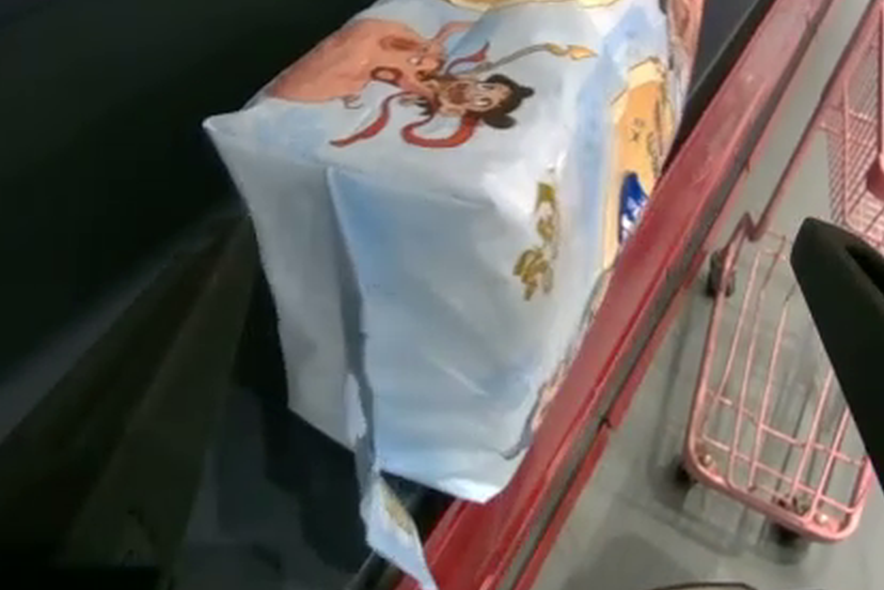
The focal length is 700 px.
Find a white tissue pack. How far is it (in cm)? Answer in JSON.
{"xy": [443, 154], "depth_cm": 13.8}
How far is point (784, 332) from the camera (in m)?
1.535
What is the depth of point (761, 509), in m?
1.209
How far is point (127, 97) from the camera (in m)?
0.308
